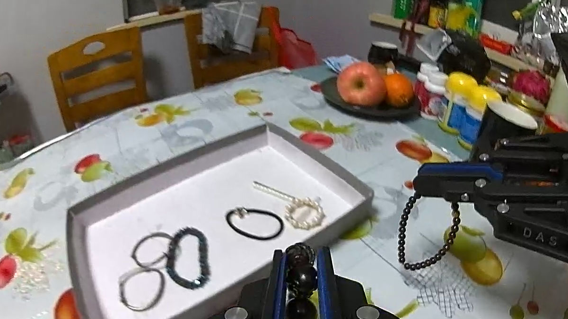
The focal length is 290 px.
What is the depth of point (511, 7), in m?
0.629
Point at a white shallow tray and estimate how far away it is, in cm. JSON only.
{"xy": [191, 189], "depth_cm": 33.8}
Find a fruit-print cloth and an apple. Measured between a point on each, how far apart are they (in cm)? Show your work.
Fruit-print cloth: pixel (522, 289), depth ≈ 23.3 cm
Apple: pixel (359, 83), depth ≈ 48.1 cm
Gap across the image ≈ 32.2 cm
Depth gap = 48.1 - 23.3 = 24.8 cm
Total distance = √(gap across the image² + depth gap²) = √(32.2² + 24.8²) = 40.6 cm
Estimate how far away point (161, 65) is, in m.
1.130
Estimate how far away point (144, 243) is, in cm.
26.9
